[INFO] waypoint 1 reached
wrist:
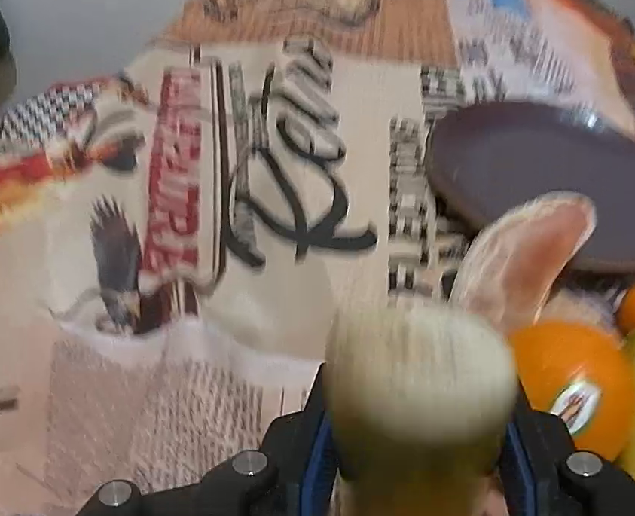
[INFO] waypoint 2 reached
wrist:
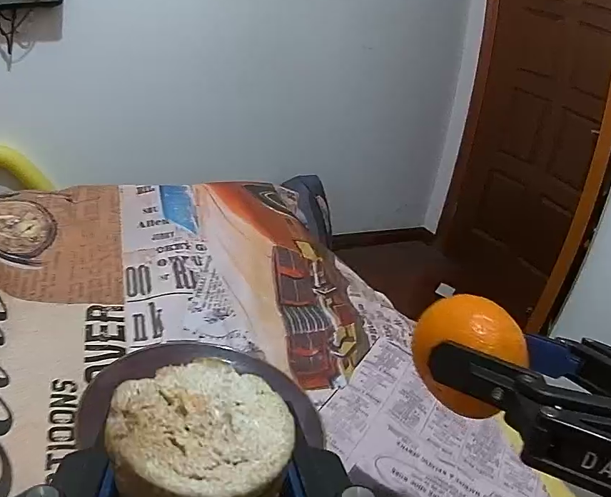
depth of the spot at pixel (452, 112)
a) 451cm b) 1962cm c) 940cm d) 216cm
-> d) 216cm
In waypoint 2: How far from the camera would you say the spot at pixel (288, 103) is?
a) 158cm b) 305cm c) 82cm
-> a) 158cm
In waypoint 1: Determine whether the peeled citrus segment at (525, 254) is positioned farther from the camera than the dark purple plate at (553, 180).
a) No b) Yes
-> a) No
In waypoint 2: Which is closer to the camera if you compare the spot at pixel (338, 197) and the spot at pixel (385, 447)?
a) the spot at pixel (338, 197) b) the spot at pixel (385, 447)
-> b) the spot at pixel (385, 447)
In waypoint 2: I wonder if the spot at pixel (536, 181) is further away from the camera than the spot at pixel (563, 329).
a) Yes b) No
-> a) Yes
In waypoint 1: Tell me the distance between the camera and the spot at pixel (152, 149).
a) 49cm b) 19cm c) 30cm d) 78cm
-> c) 30cm
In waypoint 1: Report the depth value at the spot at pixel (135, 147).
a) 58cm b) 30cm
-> b) 30cm
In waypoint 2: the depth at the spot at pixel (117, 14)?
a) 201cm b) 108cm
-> b) 108cm
